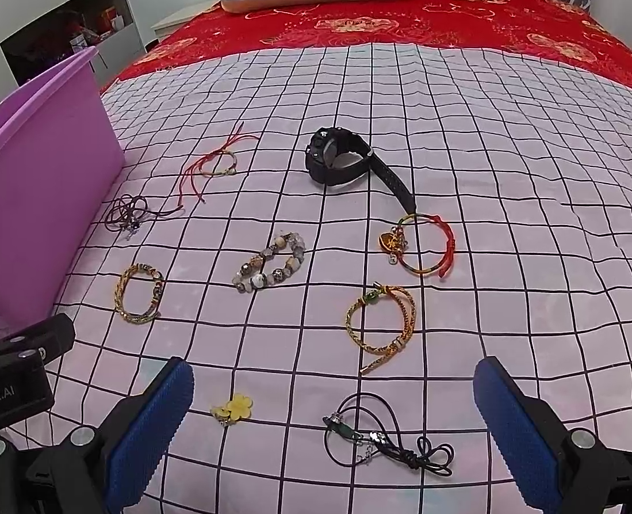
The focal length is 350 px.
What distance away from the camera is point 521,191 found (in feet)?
1.10

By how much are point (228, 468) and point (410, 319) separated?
0.585 ft

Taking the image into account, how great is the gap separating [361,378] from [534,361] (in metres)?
0.14

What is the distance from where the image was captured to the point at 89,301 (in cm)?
31.2

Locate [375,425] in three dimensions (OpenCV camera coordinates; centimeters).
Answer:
(4.0, 11.5, 22.1)

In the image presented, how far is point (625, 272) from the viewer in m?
0.25

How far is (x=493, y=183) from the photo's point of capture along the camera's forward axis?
1.134ft

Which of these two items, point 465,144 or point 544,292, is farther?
point 465,144

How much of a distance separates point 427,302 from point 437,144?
0.731 feet

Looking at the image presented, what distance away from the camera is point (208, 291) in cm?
30.9

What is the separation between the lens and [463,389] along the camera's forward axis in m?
0.23

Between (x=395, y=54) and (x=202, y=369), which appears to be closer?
(x=202, y=369)

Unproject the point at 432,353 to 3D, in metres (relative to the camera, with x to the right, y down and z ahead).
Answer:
(0.086, 0.071, 0.246)

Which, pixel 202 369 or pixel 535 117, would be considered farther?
pixel 535 117

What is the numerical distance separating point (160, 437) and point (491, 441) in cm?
21.6

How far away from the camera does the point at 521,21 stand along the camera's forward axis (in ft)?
2.67

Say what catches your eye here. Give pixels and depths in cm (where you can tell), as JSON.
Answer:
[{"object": "checked sheet", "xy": [532, 201], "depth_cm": 32.5}, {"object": "red cord bracelet", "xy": [214, 163]}, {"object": "heart-charm bracelet", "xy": [420, 244]}, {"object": "gold bracelet", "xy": [138, 295]}, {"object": "beaded bracelet", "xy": [270, 263]}, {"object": "braided bracelet", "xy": [382, 324]}]

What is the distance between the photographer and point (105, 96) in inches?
27.75
